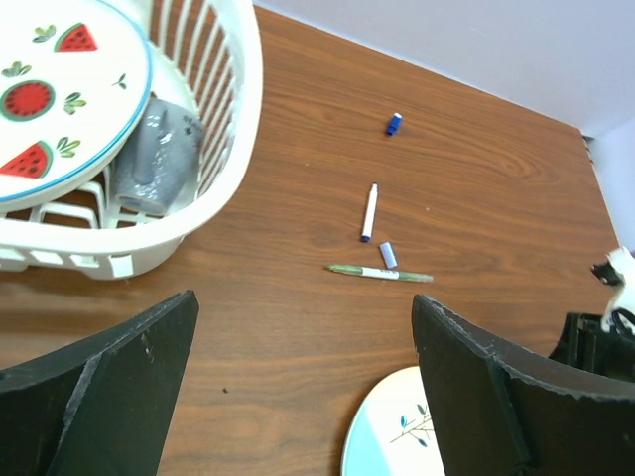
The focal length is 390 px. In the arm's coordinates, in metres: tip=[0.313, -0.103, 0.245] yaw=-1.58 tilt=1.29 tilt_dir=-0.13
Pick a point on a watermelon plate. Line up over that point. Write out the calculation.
Watermelon plate: at (60, 99)
Going straight down, the gripper lands at: (205, 367)
Error right in the image ~ -0.145 m
Error up in the image ~ 0.184 m
Image right, in the arm's axes = (cos(yaw), sin(yaw)) = (cos(-1.58), sin(-1.58)) = (-0.009, -1.000)
Image up, in the arm's axes = (-sin(yaw), cos(yaw)) = (1.000, -0.009)
Move = error right * image right + error up * image up = -0.145 * (-0.009, -1.000) + 0.184 * (1.000, -0.009) = (0.185, 0.143) m
Goal = tip + move = (0.313, -0.103) + (0.185, 0.143) = (0.498, 0.040) m
Distance to move = sqrt(0.185**2 + 0.143**2) = 0.234 m
Lined up to begin with (within 0.02 m)? 0.234 >= 0.02, so no
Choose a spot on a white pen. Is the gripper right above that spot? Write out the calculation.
White pen: at (370, 211)
Going straight down, the gripper lands at: (205, 367)
Error right in the image ~ 0.174 m
Error up in the image ~ 0.191 m
Image right, in the arm's axes = (cos(yaw), sin(yaw)) = (cos(-1.58), sin(-1.58)) = (-0.009, -1.000)
Image up, in the arm's axes = (-sin(yaw), cos(yaw)) = (1.000, -0.009)
Move = error right * image right + error up * image up = 0.174 * (-0.009, -1.000) + 0.191 * (1.000, -0.009) = (0.189, -0.176) m
Goal = tip + move = (0.313, -0.103) + (0.189, -0.176) = (0.502, -0.279) m
Distance to move = sqrt(0.189**2 + (-0.176)**2) = 0.258 m
Lined up (within 0.02 m)? 0.258 >= 0.02, so no
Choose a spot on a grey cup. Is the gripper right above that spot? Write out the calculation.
Grey cup: at (154, 164)
Going straight down, the gripper lands at: (205, 367)
Error right in the image ~ -0.070 m
Error up in the image ~ 0.150 m
Image right, in the arm's axes = (cos(yaw), sin(yaw)) = (cos(-1.58), sin(-1.58)) = (-0.009, -1.000)
Image up, in the arm's axes = (-sin(yaw), cos(yaw)) = (1.000, -0.009)
Move = error right * image right + error up * image up = -0.070 * (-0.009, -1.000) + 0.150 * (1.000, -0.009) = (0.151, 0.069) m
Goal = tip + move = (0.313, -0.103) + (0.151, 0.069) = (0.464, -0.034) m
Distance to move = sqrt(0.151**2 + 0.069**2) = 0.166 m
Lined up (within 0.02 m)? 0.166 >= 0.02, so no
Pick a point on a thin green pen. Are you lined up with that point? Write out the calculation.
Thin green pen: at (380, 272)
Going straight down, the gripper lands at: (205, 367)
Error right in the image ~ 0.184 m
Error up in the image ~ 0.114 m
Image right, in the arm's axes = (cos(yaw), sin(yaw)) = (cos(-1.58), sin(-1.58)) = (-0.009, -1.000)
Image up, in the arm's axes = (-sin(yaw), cos(yaw)) = (1.000, -0.009)
Move = error right * image right + error up * image up = 0.184 * (-0.009, -1.000) + 0.114 * (1.000, -0.009) = (0.112, -0.185) m
Goal = tip + move = (0.313, -0.103) + (0.112, -0.185) = (0.425, -0.288) m
Distance to move = sqrt(0.112**2 + (-0.185)**2) = 0.216 m
Lined up (within 0.02 m)? 0.216 >= 0.02, so no
